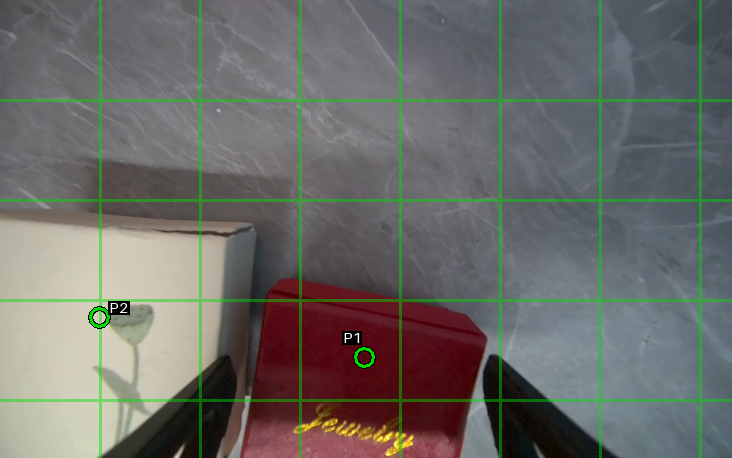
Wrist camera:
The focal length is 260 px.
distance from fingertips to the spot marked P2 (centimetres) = 9.5
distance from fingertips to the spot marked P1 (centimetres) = 0.6
